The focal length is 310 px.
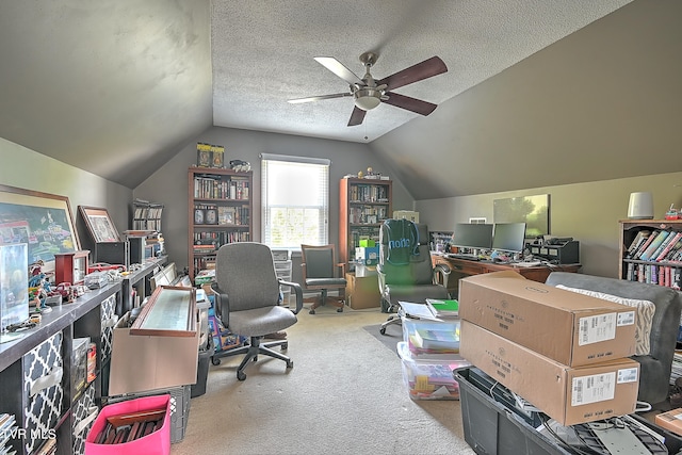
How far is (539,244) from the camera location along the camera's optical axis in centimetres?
347

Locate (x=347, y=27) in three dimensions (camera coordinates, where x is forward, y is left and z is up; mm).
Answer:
(2105, -47, 1355)

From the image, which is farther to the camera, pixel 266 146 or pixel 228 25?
pixel 266 146

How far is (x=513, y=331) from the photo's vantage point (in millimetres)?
1249

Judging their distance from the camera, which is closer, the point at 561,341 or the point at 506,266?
the point at 561,341

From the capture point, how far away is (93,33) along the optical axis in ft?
4.66

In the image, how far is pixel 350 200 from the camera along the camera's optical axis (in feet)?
15.9

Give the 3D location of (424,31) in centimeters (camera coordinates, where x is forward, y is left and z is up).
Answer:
(214, -58, 135)

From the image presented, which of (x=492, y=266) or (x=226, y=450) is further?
(x=492, y=266)

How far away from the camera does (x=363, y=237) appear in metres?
5.15

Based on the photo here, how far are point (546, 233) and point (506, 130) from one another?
130 centimetres

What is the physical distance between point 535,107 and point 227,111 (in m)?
3.28

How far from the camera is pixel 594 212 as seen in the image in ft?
10.3

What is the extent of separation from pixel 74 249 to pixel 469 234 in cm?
413

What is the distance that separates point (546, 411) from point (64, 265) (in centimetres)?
223

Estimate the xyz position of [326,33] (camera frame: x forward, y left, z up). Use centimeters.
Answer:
(218, 10, 136)

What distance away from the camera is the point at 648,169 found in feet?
8.87

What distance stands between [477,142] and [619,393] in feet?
10.1

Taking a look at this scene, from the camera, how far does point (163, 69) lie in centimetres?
211

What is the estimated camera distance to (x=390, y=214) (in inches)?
201

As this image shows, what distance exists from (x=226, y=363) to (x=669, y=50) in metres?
3.85

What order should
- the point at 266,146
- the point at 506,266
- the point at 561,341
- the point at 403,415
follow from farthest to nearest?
the point at 266,146, the point at 506,266, the point at 403,415, the point at 561,341

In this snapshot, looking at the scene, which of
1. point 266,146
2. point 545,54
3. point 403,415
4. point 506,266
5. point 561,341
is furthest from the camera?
point 266,146
